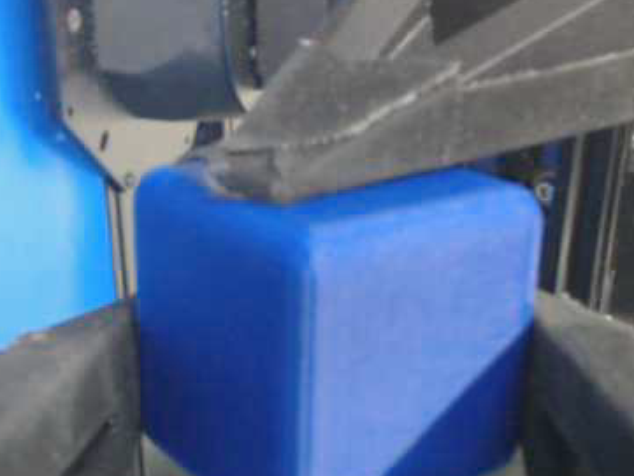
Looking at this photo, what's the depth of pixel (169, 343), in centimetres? Its depth is about 13.9 centimetres.
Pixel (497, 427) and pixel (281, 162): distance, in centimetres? Roughly 4.3 centimetres.
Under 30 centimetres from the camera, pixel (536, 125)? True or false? True.
